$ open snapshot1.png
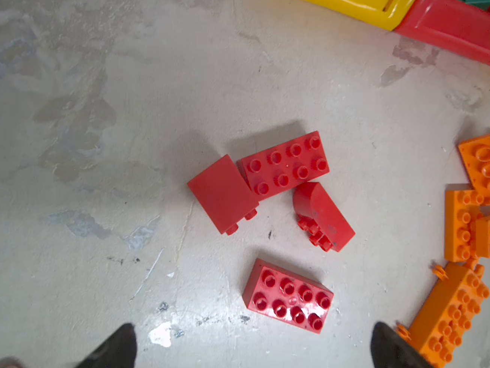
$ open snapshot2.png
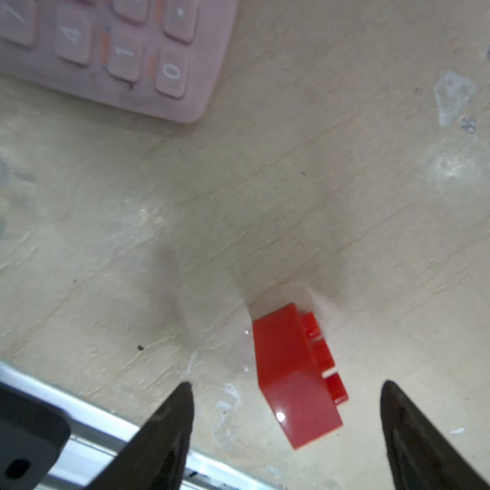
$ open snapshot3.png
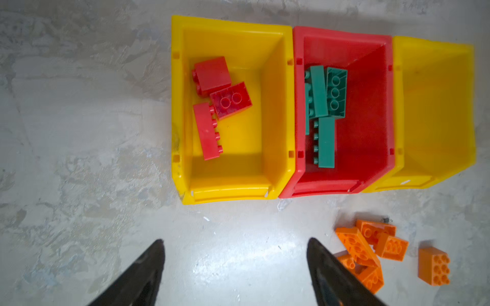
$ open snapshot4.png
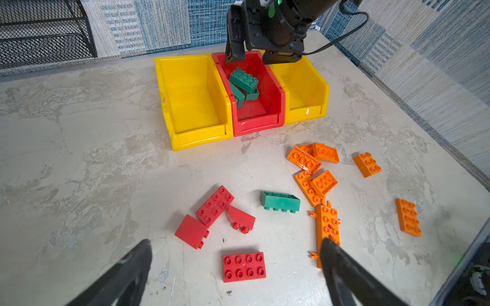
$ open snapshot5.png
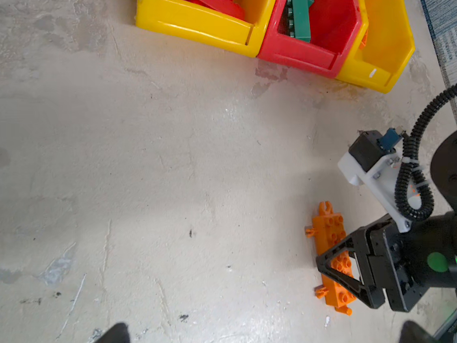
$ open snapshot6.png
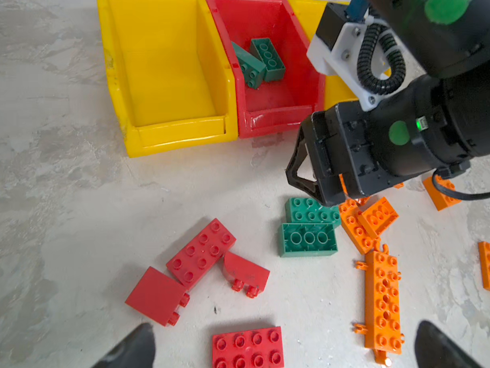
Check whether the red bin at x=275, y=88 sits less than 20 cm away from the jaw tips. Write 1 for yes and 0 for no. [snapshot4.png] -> 0
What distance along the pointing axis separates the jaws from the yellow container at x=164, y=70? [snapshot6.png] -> 33.4 cm
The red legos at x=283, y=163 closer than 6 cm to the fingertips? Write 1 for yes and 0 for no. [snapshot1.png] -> 0
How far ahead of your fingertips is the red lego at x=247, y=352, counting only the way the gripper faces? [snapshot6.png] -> 9.0 cm
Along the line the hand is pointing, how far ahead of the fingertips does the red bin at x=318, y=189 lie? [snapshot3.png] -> 11.8 cm
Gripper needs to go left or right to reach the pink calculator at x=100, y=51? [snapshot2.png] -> Left
